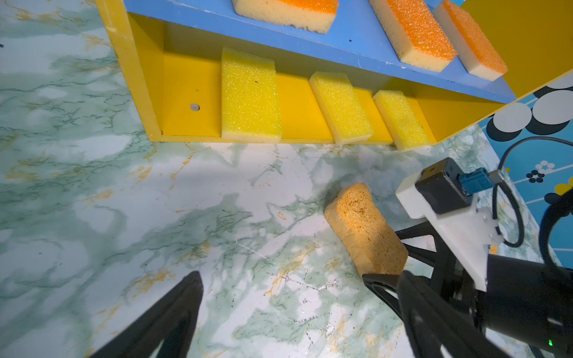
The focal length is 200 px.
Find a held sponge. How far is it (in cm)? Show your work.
Position in the image: (362, 226)
Edges: (345, 248), (386, 222)
Span in the image = sqrt((386 - 345)**2 + (248 - 222)**2) = 49 px
Physical span ~ 6.1 cm
Depth = focal length * physical span / span in the image = 200 * 6.1 / 49 = 24.9 cm
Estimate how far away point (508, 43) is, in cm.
33.1
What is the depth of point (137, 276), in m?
0.168
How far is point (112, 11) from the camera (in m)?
0.106
